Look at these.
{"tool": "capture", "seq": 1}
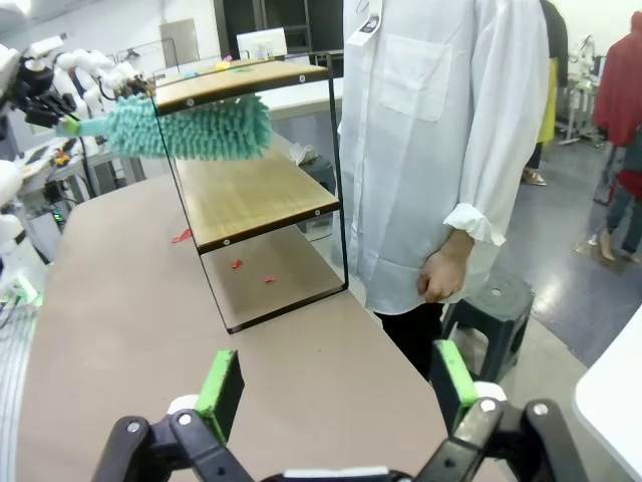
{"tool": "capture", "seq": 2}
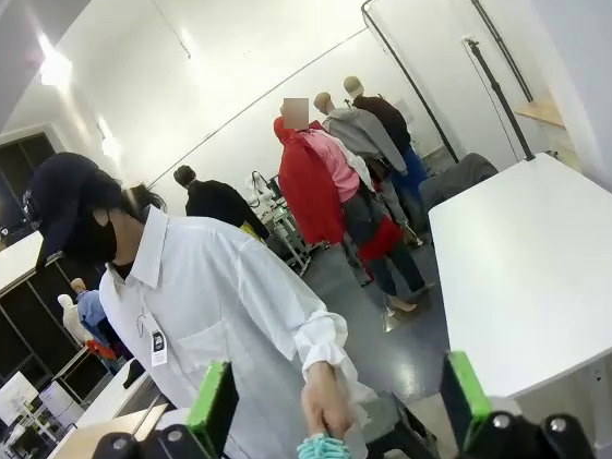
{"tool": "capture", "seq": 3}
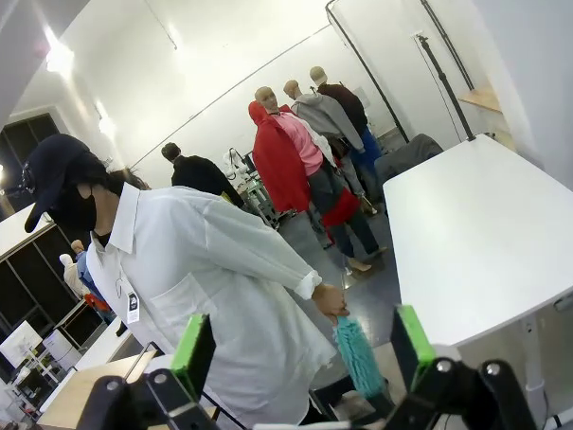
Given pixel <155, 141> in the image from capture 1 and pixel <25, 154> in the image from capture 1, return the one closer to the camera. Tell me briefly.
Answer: That's pixel <155, 141> in the image from capture 1.
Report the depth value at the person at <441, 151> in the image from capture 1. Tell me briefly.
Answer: Around 55.5 centimetres.
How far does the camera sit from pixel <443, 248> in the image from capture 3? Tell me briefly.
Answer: Its depth is about 90.9 centimetres.
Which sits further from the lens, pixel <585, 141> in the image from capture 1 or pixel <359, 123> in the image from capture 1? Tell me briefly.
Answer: Pixel <585, 141> in the image from capture 1, by depth.
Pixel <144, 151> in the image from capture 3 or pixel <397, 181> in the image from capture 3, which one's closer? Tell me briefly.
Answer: Closer: pixel <397, 181> in the image from capture 3
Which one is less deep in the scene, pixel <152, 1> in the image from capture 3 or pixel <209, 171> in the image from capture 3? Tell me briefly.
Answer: Pixel <209, 171> in the image from capture 3, by the look of it.
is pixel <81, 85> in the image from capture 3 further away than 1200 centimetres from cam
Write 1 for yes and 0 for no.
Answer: 0
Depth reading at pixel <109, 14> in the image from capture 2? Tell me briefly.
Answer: Its depth is about 492.1 centimetres.
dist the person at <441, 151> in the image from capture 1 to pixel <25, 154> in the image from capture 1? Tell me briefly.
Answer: Straight line: 342.5 centimetres.
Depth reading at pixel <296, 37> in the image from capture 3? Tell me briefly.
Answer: It's roughly 468.9 centimetres from the lens.
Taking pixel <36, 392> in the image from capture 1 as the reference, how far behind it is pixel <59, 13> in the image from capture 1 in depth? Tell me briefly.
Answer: The gap is 321.5 centimetres.
